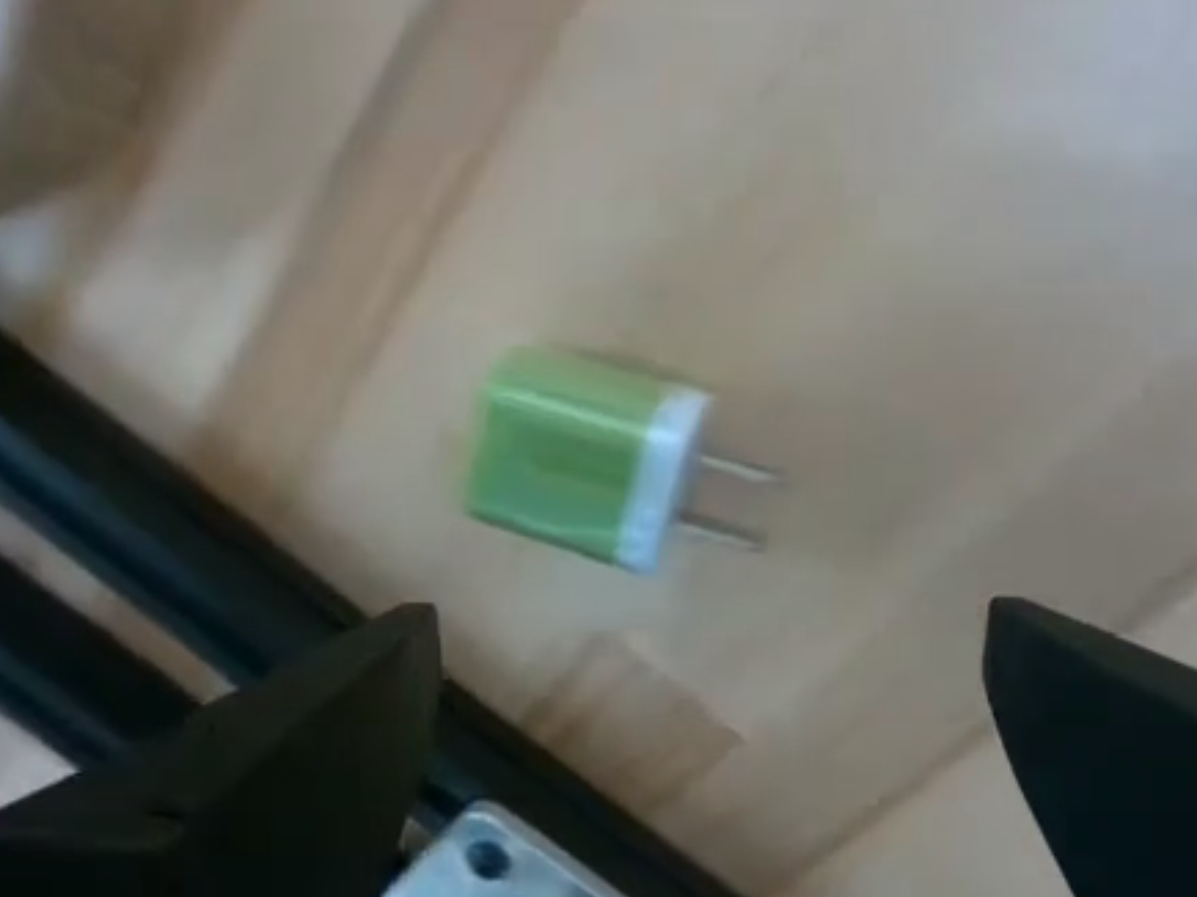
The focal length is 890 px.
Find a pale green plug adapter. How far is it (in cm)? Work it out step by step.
Pixel: (590, 433)
Edges: (595, 556), (647, 374)
Size in pixels = sqrt((647 - 595)**2 + (556 - 374)**2) = 189 px
True size ~ 3.2 cm
Depth = focal length * true size / size in pixels = 890 * 3.2 / 189 = 15.1 cm
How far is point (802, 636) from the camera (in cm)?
17.4
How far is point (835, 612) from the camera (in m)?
0.171
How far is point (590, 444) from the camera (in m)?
0.140
